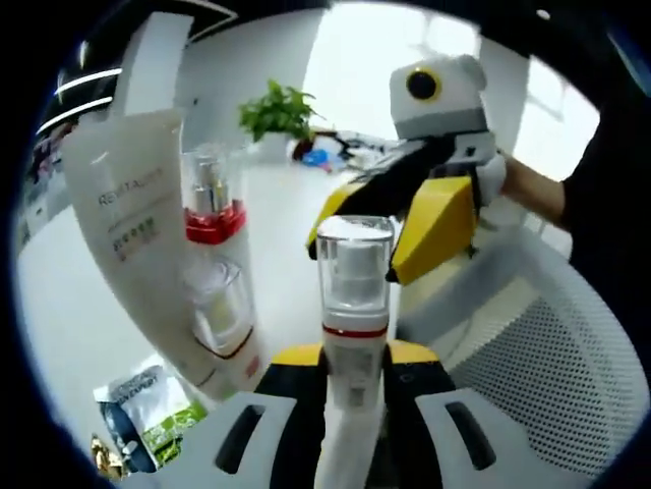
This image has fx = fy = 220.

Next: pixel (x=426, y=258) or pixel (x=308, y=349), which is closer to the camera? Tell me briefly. Pixel (x=426, y=258) is nearer.
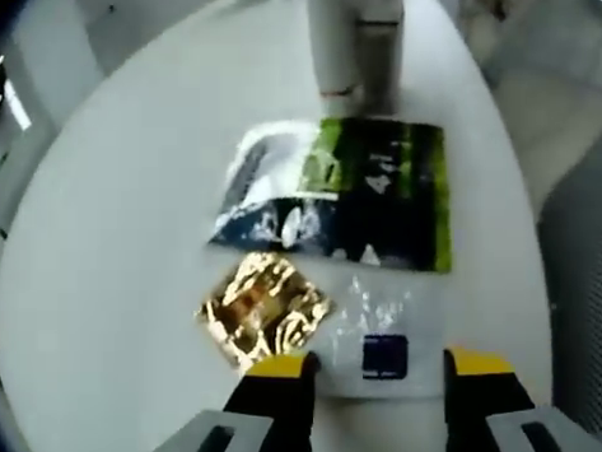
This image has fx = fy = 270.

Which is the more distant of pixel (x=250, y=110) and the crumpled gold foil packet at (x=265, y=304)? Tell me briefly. Pixel (x=250, y=110) is farther.
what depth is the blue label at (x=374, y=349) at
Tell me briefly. Roughly 0.118 meters.
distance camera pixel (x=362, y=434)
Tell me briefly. 0.098 meters, roughly.
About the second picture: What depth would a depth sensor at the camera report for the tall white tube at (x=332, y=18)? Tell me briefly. The depth is 0.128 meters.
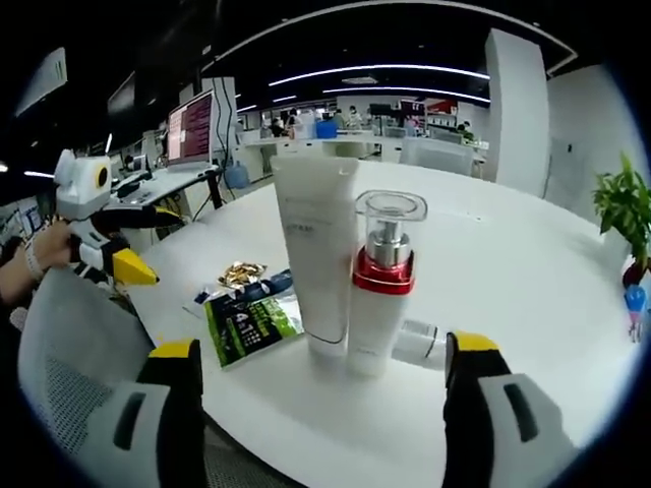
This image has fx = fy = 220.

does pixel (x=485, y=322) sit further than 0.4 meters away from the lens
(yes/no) No
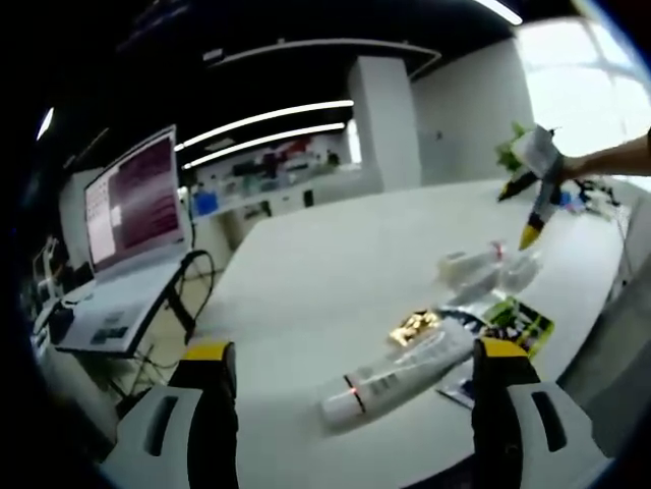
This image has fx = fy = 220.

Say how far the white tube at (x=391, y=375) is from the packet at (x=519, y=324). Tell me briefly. Approximately 0.186 meters.
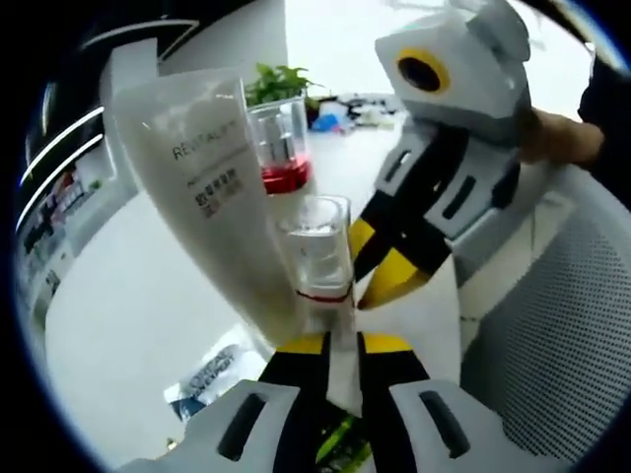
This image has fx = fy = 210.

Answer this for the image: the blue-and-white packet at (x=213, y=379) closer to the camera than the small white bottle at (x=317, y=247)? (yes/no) No
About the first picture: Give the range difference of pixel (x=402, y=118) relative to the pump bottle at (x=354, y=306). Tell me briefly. 0.056 meters farther.
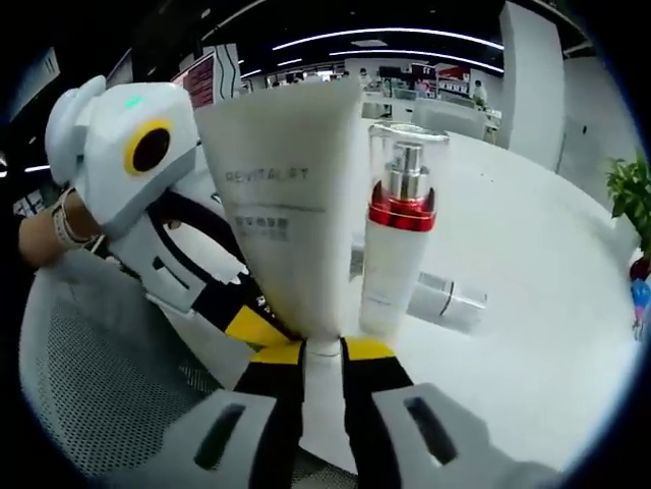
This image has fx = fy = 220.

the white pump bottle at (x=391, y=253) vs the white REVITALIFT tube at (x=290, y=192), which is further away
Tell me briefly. The white pump bottle is further away.
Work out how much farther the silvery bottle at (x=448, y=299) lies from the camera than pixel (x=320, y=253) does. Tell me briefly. By about 0.091 meters.
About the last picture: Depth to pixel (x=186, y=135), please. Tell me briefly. I'd estimate 0.084 meters.
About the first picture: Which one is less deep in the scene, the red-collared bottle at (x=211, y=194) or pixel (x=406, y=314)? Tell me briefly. It looks like the red-collared bottle at (x=211, y=194) is nearer.
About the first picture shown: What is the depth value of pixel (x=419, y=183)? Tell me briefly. About 0.137 meters from the camera.
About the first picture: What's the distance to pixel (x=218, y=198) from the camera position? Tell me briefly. Pixel (x=218, y=198) sits about 0.097 meters away.
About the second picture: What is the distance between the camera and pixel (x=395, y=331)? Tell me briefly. 0.119 meters, roughly.
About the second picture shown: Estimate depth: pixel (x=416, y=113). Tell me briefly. Looks like 0.195 meters.
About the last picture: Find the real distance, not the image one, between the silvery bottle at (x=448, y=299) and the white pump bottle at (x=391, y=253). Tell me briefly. About 0.103 meters.
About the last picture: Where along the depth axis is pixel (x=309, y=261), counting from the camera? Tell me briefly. Estimated at 0.079 meters.
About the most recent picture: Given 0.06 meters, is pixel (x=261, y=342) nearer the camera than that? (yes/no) No
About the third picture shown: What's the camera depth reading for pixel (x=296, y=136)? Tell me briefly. Pixel (x=296, y=136) sits about 2.806 meters away.
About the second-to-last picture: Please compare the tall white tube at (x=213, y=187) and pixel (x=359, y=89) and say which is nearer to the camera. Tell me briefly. The tall white tube at (x=213, y=187) is the nearer one.
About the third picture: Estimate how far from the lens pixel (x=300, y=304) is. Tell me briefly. 0.174 meters or so.
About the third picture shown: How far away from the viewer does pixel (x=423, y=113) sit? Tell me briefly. 3.402 meters, roughly.
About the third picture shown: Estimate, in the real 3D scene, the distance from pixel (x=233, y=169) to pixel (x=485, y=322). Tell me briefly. Around 3.624 meters, point to point.
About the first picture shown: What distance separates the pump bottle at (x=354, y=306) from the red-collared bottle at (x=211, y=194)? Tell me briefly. ~0.088 meters
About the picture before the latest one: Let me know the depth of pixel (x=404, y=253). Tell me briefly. Roughly 0.106 meters from the viewpoint.
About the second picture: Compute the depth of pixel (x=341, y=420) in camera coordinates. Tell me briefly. Its depth is about 0.104 meters.
